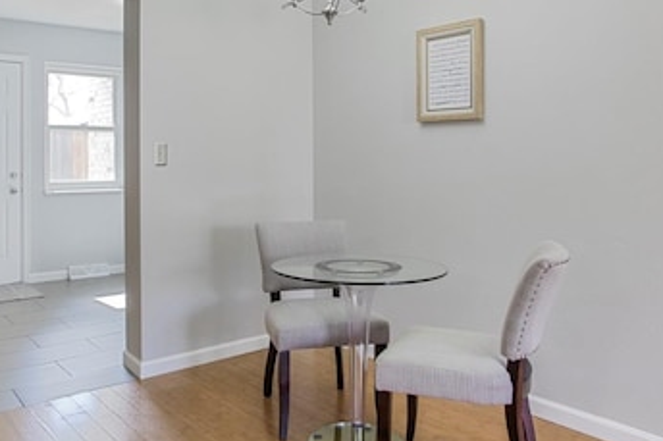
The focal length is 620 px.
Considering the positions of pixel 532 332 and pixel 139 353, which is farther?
pixel 139 353

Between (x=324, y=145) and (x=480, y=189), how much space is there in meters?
1.18

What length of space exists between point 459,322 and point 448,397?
3.52ft

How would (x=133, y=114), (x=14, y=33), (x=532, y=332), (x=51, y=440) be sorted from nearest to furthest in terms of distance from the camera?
(x=532, y=332), (x=51, y=440), (x=133, y=114), (x=14, y=33)

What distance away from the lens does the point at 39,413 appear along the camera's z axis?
2.83m

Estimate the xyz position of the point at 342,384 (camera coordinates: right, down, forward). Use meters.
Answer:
(0.04, 0.81, 3.20)

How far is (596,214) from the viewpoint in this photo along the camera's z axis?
265cm

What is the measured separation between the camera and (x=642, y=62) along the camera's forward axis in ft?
8.02

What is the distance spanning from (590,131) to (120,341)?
2.96 meters

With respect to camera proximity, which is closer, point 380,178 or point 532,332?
point 532,332

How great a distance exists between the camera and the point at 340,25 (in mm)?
3706

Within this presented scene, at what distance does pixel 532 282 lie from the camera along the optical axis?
2.00 metres

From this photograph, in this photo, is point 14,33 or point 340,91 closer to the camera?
point 340,91

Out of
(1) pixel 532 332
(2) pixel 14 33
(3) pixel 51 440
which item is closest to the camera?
(1) pixel 532 332

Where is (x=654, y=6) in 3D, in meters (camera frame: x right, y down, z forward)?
(1.23, -0.83, 2.39)

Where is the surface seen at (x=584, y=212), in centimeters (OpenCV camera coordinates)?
(106, -4, 268)

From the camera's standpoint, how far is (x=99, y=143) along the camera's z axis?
5995 millimetres

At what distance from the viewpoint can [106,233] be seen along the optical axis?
6.05 meters

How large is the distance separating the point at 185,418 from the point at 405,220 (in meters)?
1.50

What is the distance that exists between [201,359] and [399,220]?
1361mm

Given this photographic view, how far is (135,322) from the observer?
3325mm

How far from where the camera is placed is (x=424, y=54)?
3205 mm

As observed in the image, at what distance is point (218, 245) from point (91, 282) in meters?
2.66
